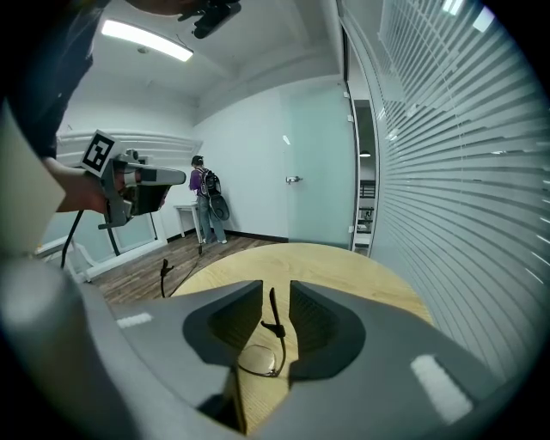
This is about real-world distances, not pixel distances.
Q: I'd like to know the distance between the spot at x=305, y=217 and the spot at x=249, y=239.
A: The 3D distance between the spot at x=305, y=217 and the spot at x=249, y=239 comes to 1.10 m.
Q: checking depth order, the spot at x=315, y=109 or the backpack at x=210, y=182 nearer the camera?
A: Between the spot at x=315, y=109 and the backpack at x=210, y=182, the one that comes first in depth is the spot at x=315, y=109.
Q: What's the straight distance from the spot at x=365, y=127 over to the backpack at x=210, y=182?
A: The segment joining the spot at x=365, y=127 and the backpack at x=210, y=182 has a length of 2.45 m.
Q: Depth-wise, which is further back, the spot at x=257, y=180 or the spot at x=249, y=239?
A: Between the spot at x=249, y=239 and the spot at x=257, y=180, the one that lies farther from the camera is the spot at x=249, y=239.
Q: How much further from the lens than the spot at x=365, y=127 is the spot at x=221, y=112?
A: The depth of the spot at x=221, y=112 minus the depth of the spot at x=365, y=127 comes out to 0.69 m.
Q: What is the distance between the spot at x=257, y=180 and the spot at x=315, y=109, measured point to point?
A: The distance from the spot at x=257, y=180 to the spot at x=315, y=109 is 1.29 m.
